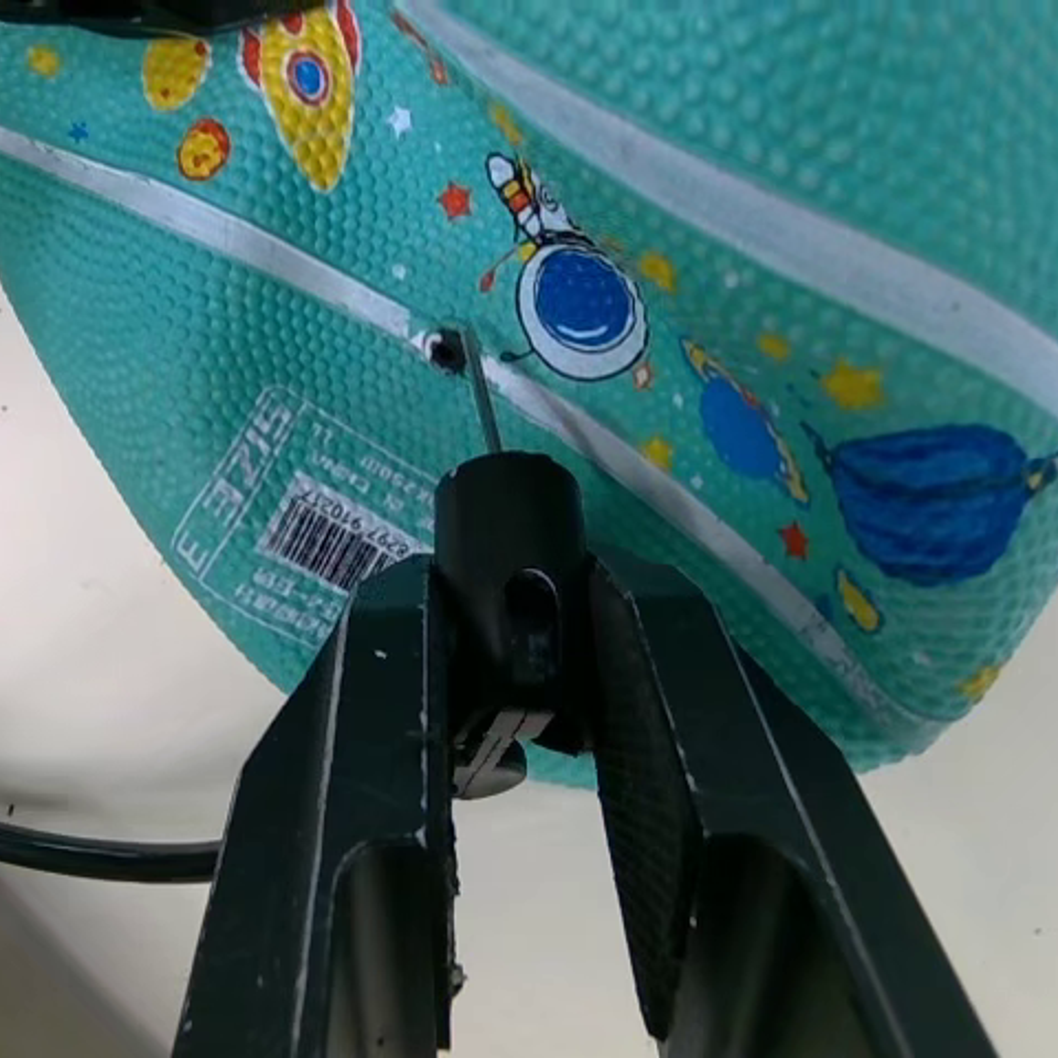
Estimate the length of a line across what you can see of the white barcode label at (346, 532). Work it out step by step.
Actual size ≈ 1.3 cm
Edges: (321, 578), (361, 507)
Size in pixels = √((361 - 321)² + (578 - 507)²) = 81 px
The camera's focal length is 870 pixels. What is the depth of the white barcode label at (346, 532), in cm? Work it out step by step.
Distance from the camera = focal length · actual size / size in pixels = 870 · 1.3 / 81 = 14.0 cm
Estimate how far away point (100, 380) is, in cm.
14.2
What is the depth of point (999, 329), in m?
0.070
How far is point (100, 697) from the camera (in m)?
0.199
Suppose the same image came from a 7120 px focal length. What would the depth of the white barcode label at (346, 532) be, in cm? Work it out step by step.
Distance from the camera = focal length · actual size / size in pixels = 7120 · 1.3 / 81 = 114.3 cm
